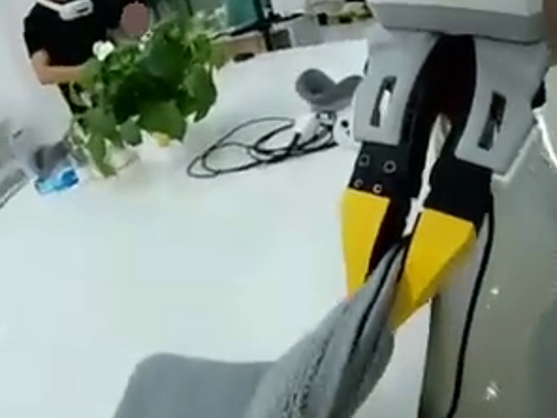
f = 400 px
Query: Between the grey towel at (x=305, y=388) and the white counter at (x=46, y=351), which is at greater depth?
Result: white counter
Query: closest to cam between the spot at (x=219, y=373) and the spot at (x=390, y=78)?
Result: spot at (x=390, y=78)
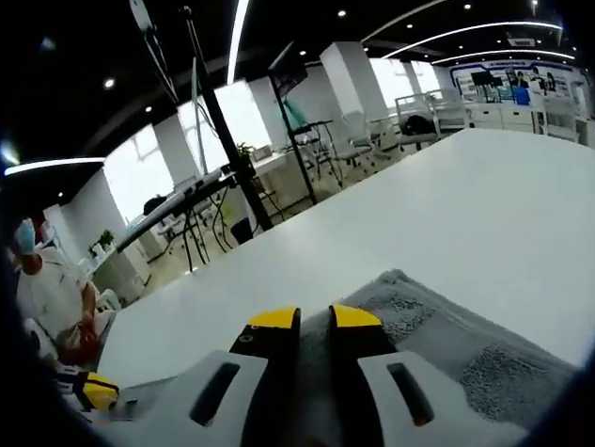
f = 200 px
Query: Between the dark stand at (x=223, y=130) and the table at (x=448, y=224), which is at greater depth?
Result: dark stand
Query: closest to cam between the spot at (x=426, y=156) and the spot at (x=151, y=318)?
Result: spot at (x=151, y=318)
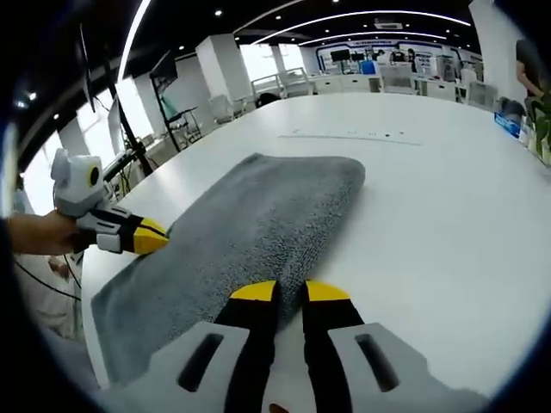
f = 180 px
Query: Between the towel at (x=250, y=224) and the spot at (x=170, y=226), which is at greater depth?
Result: spot at (x=170, y=226)
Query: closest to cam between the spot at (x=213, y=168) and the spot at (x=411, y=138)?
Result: spot at (x=411, y=138)
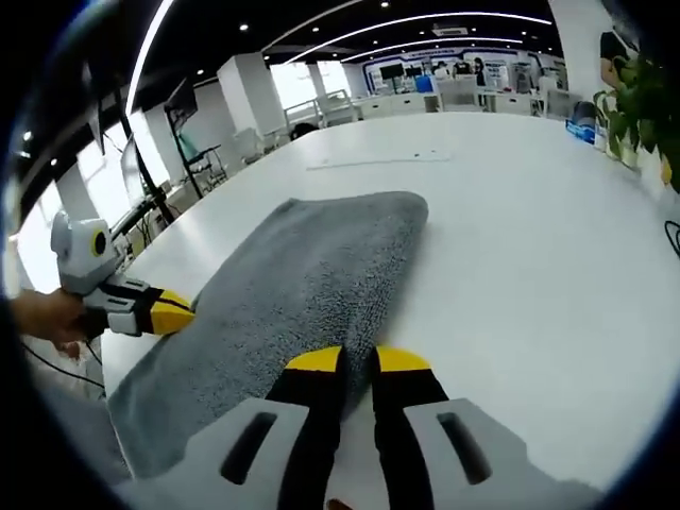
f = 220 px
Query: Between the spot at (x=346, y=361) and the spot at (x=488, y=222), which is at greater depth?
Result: spot at (x=488, y=222)
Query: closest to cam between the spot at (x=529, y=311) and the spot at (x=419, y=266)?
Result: spot at (x=529, y=311)
